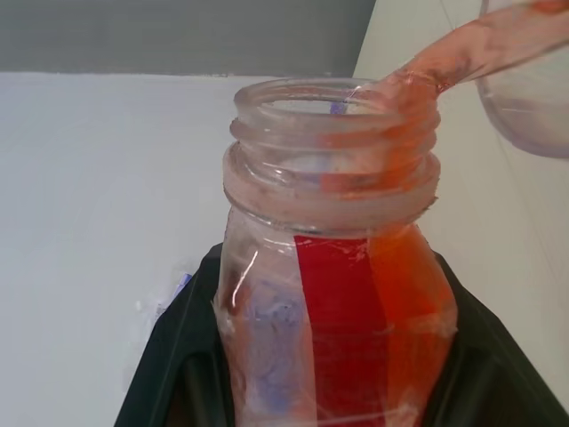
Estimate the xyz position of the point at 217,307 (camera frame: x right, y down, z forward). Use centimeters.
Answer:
(-1.3, 1.8, 6.6)

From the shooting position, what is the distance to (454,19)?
0.349 metres

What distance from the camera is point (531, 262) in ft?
0.911

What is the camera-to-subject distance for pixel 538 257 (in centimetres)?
27.1

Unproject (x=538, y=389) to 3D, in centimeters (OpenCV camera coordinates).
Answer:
(4.3, 3.0, 5.9)

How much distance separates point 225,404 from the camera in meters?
0.063

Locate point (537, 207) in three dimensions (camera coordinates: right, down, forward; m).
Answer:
(0.198, -0.005, 0.272)

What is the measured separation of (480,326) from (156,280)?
0.545 m

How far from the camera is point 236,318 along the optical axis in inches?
2.49

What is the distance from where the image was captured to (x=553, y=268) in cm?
25.7

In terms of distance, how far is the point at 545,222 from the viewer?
0.264 meters

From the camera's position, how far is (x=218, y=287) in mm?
69

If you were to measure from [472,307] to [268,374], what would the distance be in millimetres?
42

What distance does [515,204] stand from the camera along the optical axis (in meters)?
0.295
